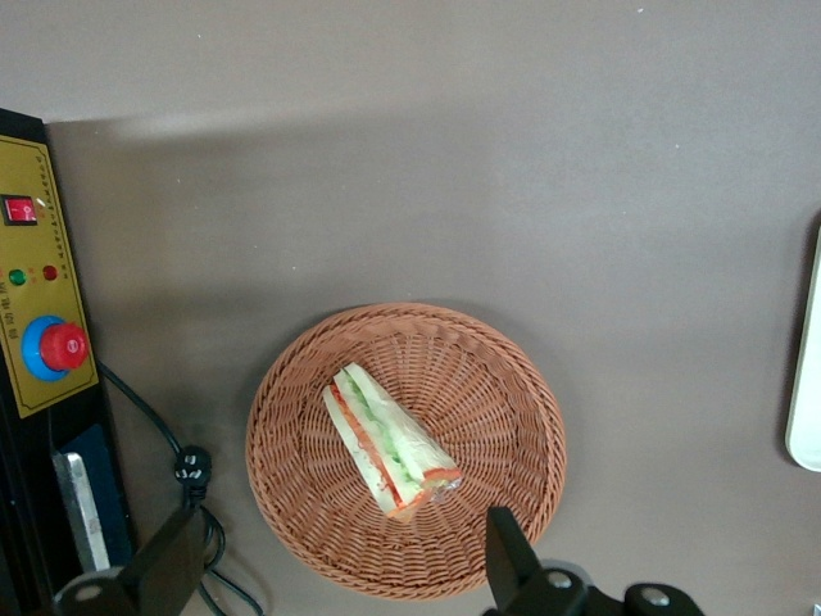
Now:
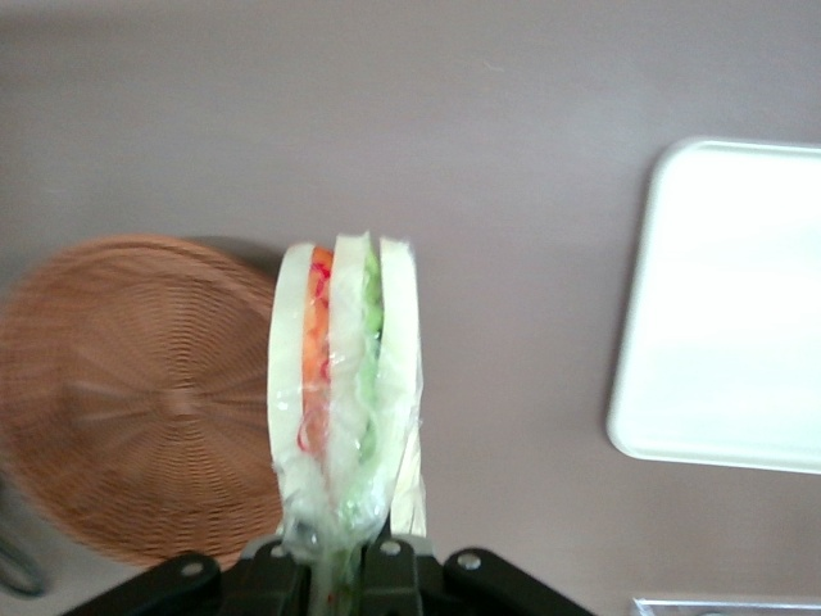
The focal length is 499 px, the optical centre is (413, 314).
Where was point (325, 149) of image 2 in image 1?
[528, 218]
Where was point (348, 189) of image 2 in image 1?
[548, 250]
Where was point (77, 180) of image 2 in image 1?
[312, 256]
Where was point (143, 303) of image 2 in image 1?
[370, 358]
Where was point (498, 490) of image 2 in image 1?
[680, 506]
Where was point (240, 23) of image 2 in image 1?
[457, 120]
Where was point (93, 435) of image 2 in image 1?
[318, 478]
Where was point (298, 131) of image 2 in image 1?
[505, 204]
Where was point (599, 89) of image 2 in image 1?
[763, 155]
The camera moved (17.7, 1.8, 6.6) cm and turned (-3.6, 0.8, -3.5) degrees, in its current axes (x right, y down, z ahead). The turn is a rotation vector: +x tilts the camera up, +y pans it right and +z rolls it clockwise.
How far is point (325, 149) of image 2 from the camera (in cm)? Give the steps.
Same point in image 1: (528, 218)
Lens distortion: small
Without the rotation = (528, 218) rotated by (3.6, -0.8, 3.5) degrees = (529, 193)
Shift in x = 529 - 325 = 204 px
Pixels from centre = 529 - 413 = 116 px
Depth = (focal length · move right - pixels from centre · move ahead) / shift = (499 · 17.7 - 116 · 6.6) / 204 = (8832.3 - 765.6) / 204 = 8066.7 / 204 = 39.5 cm
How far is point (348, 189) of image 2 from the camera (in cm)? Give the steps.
Same point in image 1: (548, 250)
Lens distortion: small
Without the rotation = (548, 250) rotated by (3.6, -0.8, 3.5) degrees = (546, 226)
Shift in x = 546 - 348 = 198 px
Pixels from centre = 546 - 413 = 133 px
Depth = (focal length · move right - pixels from centre · move ahead) / shift = (499 · 17.7 - 133 · 6.6) / 198 = (8832.3 - 877.8) / 198 = 7954.5 / 198 = 40.2 cm
